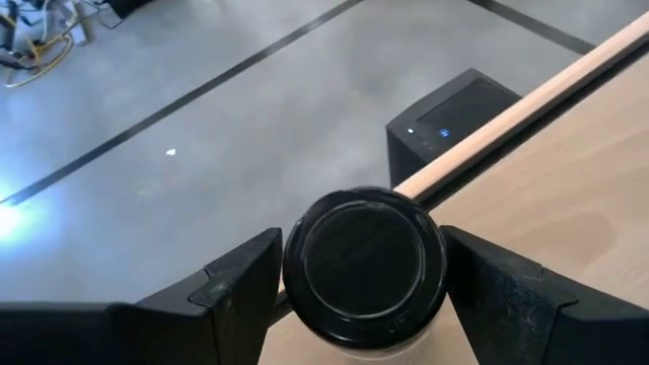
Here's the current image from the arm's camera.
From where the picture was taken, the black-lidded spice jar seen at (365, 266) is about 0.09 m away.
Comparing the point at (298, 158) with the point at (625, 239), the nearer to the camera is the point at (625, 239).
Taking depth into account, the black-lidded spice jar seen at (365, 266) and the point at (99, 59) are 2.52 m apart.
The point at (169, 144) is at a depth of 1.50 m.
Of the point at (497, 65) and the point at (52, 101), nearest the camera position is the point at (497, 65).
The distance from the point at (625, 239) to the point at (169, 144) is 1.60 m.
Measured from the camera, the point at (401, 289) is 0.08 m away.
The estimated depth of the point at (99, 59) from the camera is 2.01 m.
